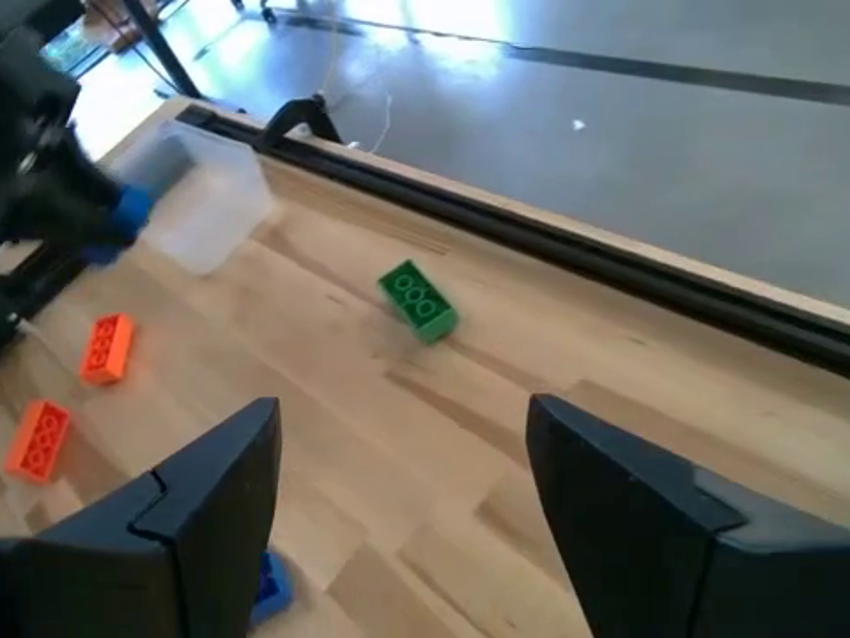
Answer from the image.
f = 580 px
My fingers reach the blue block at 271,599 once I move six centimetres left, twenty-two centimetres down and seventeen centimetres forward.
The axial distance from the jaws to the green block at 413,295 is thirty-two centimetres.
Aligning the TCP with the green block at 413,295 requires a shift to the right.
